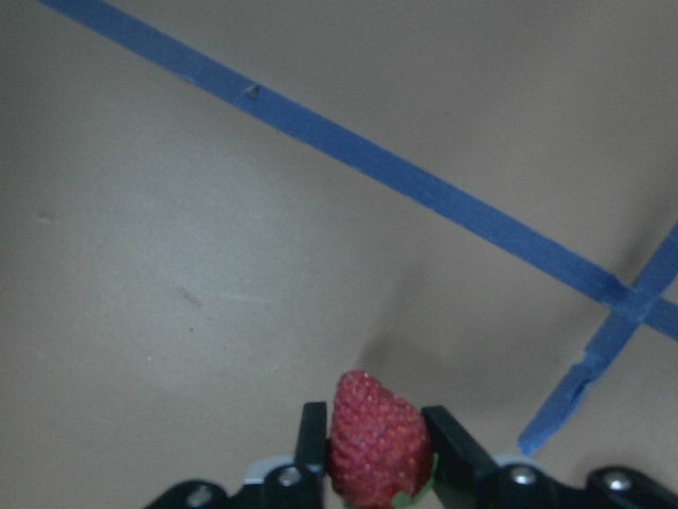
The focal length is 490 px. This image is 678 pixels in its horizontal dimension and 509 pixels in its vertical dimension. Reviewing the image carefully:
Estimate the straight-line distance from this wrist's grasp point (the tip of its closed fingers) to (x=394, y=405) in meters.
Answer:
0.032

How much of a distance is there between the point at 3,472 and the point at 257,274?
14.5 centimetres

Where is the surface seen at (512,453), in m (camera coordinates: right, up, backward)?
(0.059, -0.068, -0.170)

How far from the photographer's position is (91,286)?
17.9 centimetres

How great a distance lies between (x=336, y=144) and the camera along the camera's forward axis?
0.156m

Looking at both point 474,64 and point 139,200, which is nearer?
point 474,64

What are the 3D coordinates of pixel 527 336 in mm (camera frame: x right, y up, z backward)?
(61, -26, -160)

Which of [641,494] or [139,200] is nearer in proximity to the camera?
[641,494]

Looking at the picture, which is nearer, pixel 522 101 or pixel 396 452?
pixel 396 452

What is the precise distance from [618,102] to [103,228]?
0.171 meters

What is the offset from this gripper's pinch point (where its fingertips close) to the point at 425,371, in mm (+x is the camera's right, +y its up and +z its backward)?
(17, 18, -8)

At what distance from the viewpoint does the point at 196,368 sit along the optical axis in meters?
0.180

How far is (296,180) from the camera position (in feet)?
0.526

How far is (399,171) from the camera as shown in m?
0.155

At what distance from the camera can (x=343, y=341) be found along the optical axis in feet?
0.557

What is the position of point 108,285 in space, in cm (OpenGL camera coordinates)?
(-8.4, -1.1, -17.8)

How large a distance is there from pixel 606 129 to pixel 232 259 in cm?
12.4

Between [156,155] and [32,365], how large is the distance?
9.9cm

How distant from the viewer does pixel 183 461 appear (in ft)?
0.624

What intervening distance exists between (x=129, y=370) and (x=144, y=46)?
0.115 m

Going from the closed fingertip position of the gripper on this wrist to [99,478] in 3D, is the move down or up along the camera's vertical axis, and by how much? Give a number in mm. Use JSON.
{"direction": "down", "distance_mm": 32}

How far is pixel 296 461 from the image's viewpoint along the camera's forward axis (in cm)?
12.3

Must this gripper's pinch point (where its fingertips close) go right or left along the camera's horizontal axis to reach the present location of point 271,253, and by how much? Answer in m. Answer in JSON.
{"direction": "left", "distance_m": 0.036}

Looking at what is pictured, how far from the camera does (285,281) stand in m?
0.168

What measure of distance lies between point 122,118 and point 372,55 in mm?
85

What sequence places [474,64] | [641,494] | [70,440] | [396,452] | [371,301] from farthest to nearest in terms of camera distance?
[70,440] > [371,301] > [474,64] > [396,452] > [641,494]

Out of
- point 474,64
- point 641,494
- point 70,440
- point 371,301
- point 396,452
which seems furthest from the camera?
point 70,440
